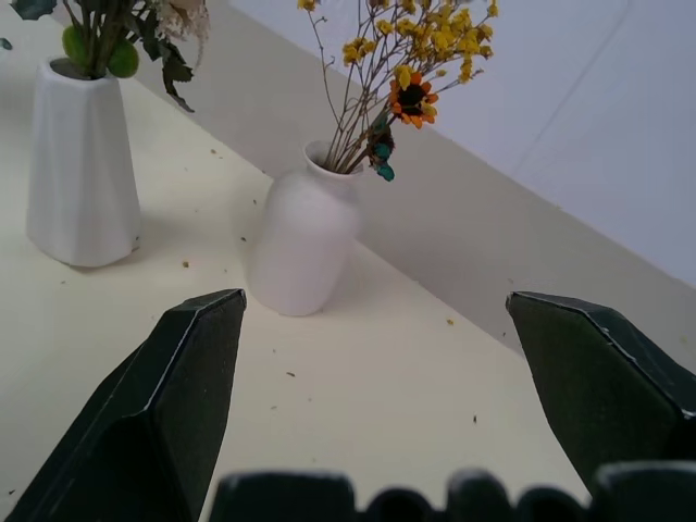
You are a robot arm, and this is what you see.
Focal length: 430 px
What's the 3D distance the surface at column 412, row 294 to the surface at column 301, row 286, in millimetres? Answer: Roughly 156 mm in a straight line.
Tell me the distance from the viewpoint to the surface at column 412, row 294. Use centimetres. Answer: Approximately 46.1 cm.
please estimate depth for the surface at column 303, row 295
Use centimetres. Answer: It's roughly 35.7 cm from the lens.
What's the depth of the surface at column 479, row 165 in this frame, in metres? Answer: I'd estimate 0.781 m.
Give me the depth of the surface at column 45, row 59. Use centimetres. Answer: Roughly 26.3 cm from the viewpoint.
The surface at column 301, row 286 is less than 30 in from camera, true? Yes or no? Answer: Yes
